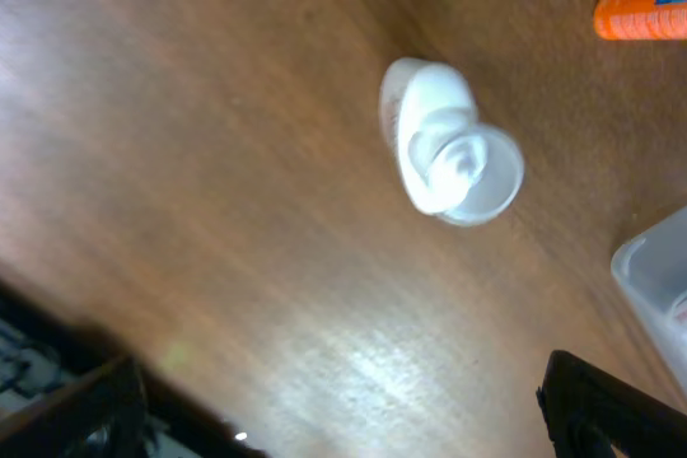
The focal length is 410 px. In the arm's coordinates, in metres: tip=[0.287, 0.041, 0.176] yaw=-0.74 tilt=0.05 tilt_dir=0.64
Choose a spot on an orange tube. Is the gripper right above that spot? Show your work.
Orange tube: at (630, 19)
Spot straight below the gripper: (343, 166)
Gap right in the picture ≈ 0.144 m
Gap up in the picture ≈ 0.087 m
Picture right, in the arm's axes = (cos(yaw), sin(yaw)) = (cos(-0.74), sin(-0.74)) = (0.738, -0.674)
Picture up, in the arm's axes = (-sin(yaw), cos(yaw)) = (0.674, 0.738)
Move = gap right × picture right + gap up × picture up = 0.144 × (0.738, -0.674) + 0.087 × (0.674, 0.738) = (0.165, -0.033) m
Target = tip + move = (0.287, 0.041) + (0.165, -0.033) = (0.452, 0.008) m
Distance to move = √(0.165² + (-0.033)²) = 0.168 m
Lined up (within 0.02 m)? 0.168 ≥ 0.02, so no
